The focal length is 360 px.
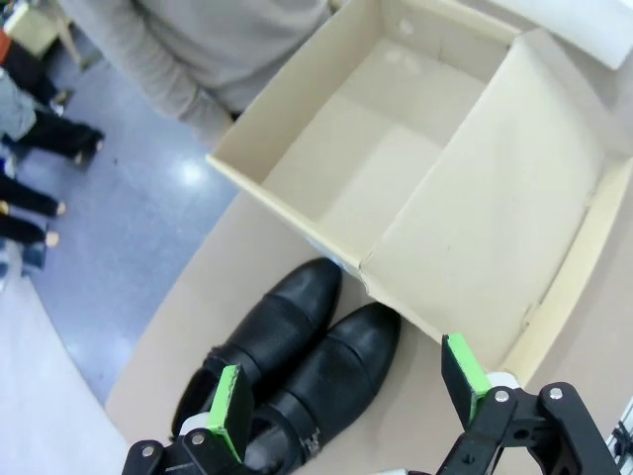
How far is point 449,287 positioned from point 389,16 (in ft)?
1.28

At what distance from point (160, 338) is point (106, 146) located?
1930 millimetres

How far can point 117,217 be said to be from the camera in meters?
1.68

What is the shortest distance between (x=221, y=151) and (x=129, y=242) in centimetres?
151.3

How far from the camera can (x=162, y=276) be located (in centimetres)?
151.8

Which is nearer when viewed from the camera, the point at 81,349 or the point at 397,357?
the point at 397,357

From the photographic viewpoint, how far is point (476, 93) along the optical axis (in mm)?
438

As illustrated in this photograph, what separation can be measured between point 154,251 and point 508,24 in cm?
161.1

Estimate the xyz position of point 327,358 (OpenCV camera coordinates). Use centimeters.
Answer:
(0.4, 10.6, 36.6)

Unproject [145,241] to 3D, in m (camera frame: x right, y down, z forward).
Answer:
(-0.863, -0.076, 1.591)

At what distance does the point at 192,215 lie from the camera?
5.100 feet

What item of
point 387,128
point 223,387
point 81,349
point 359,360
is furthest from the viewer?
point 81,349

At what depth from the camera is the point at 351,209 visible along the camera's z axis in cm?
44.3

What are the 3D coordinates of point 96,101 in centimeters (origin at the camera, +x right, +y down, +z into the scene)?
(-162.0, -111.4, 202.2)

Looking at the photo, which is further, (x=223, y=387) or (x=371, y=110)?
(x=371, y=110)

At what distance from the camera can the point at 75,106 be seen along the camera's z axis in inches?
82.74

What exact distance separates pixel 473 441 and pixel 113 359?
5.988ft

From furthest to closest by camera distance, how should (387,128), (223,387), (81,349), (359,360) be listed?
1. (81,349)
2. (387,128)
3. (359,360)
4. (223,387)

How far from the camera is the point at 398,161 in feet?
1.45

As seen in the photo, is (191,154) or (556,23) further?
(191,154)

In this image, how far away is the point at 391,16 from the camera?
0.42 m

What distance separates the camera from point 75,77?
223.5 centimetres

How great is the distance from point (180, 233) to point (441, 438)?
1.47 meters
